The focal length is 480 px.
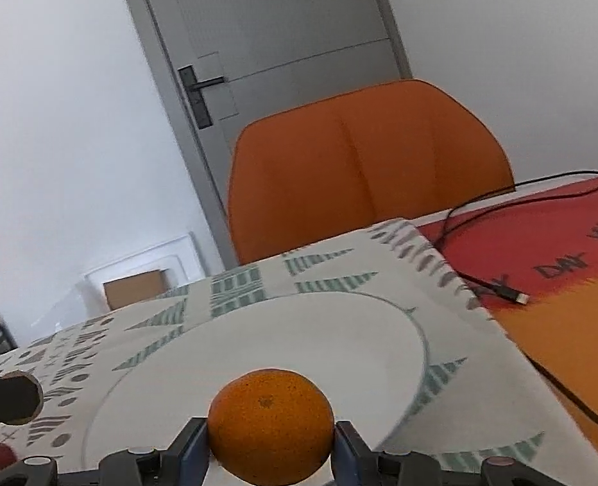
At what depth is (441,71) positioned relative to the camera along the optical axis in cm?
131.0

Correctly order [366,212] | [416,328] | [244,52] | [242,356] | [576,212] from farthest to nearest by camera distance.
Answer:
[244,52]
[366,212]
[576,212]
[242,356]
[416,328]

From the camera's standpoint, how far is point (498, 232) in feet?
1.42

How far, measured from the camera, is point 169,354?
12.43 inches

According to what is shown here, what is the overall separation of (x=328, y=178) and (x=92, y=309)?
1.17m

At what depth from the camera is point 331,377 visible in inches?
10.77

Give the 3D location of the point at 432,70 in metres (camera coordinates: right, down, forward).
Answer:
(0.412, -0.540, 1.373)

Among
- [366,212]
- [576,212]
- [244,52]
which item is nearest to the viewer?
[576,212]

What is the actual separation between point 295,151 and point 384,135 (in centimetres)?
14.7

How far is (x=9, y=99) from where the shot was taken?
1461 millimetres

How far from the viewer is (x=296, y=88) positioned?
61.34 inches

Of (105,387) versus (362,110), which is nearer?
(105,387)

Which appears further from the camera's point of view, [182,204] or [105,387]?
[182,204]

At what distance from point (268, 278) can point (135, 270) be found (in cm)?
131.4

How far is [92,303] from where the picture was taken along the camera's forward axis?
5.198ft

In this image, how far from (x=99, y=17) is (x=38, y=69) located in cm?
28.8

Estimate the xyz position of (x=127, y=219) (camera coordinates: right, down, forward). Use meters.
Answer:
(-0.608, -0.096, 1.630)

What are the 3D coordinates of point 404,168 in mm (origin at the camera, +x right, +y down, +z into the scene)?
(168, -122, 748)

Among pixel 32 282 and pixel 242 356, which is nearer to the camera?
pixel 242 356

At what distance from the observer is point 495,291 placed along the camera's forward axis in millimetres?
329

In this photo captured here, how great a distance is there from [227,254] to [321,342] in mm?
1426

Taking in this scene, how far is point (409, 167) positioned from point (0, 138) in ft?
4.92

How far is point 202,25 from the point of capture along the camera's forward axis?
4.832ft
